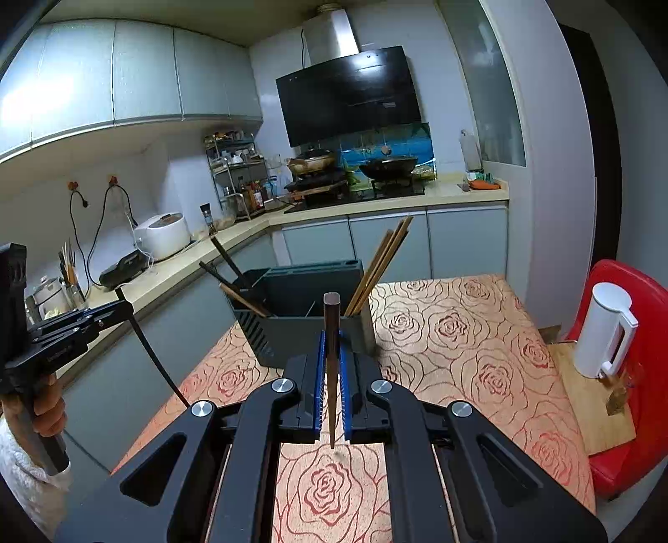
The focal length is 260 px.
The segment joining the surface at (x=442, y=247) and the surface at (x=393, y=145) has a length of 78.2 cm.
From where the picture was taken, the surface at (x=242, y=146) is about 154.9 cm away.
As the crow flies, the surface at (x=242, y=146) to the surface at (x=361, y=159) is 82.3 cm.
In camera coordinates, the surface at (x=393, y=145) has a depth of 145.3 cm.
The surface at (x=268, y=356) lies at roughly 42.4 cm from the camera.
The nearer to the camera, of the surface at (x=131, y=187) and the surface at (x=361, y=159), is the surface at (x=131, y=187).
